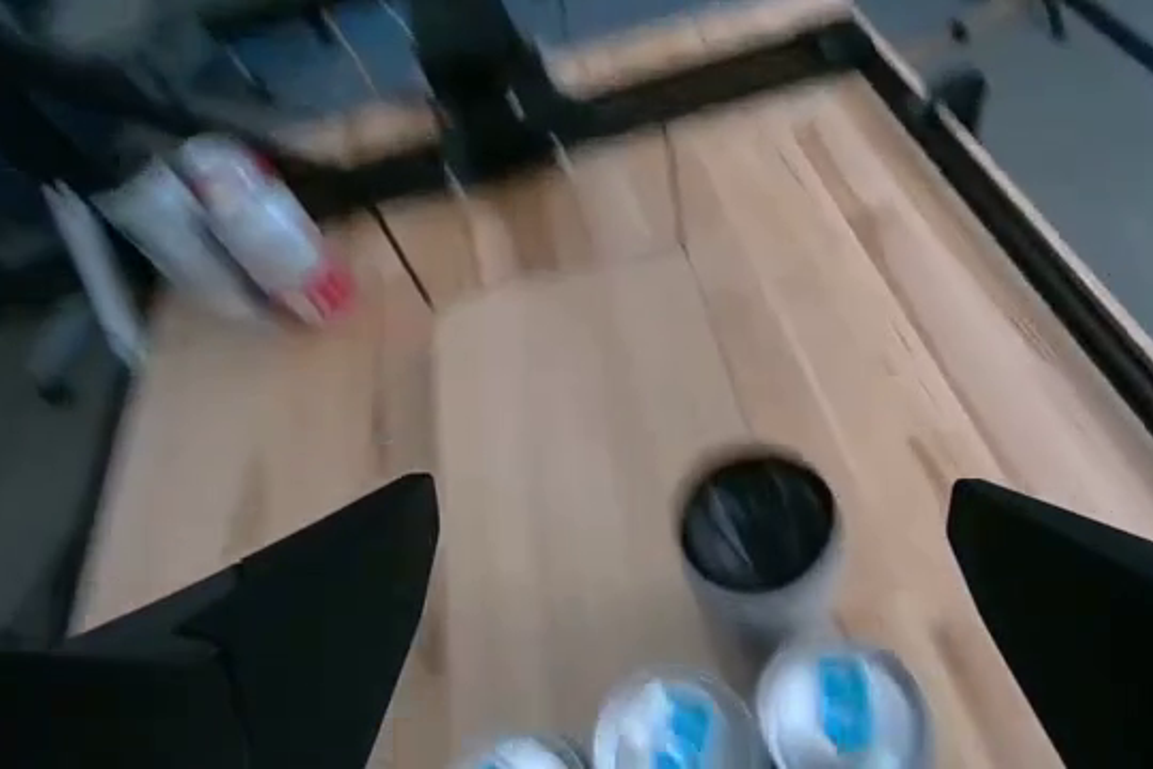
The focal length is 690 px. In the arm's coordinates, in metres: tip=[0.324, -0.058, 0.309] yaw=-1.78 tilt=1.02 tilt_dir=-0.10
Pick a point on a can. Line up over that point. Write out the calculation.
Can: at (842, 716)
Spot straight below the gripper: (752, 707)
Error right in the image ≈ 0.027 m
Error up in the image ≈ -0.003 m
Image right, in the arm's axes = (cos(yaw), sin(yaw)) = (cos(-1.78), sin(-1.78)) = (-0.208, -0.978)
Image up, in the arm's axes = (-sin(yaw), cos(yaw)) = (0.978, -0.208)
Move = error right × image right + error up × image up = 0.027 × (-0.208, -0.978) + (-0.003) × (0.978, -0.208) = (-0.009, -0.026) m
Target = tip + move = (0.324, -0.058) + (-0.009, -0.026) = (0.315, -0.084) m
Length of the move = √((-0.009)² + (-0.026)²) = 0.028 m
Lined up to begin with (within 0.02 m)? 0.028 ≥ 0.02, so no
